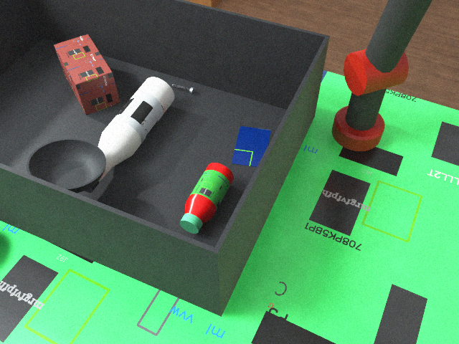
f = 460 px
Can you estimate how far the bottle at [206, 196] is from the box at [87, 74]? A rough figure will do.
32 centimeters
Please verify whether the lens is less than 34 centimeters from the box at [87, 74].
no
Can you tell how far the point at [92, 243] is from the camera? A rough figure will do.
60 centimeters
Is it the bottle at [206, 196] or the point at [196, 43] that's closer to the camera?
the bottle at [206, 196]
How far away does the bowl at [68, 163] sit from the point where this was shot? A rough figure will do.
70 centimeters
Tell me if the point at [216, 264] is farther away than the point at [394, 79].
no
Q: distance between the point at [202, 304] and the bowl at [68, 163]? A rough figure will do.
29 centimeters
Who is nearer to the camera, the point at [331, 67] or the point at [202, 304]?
the point at [202, 304]
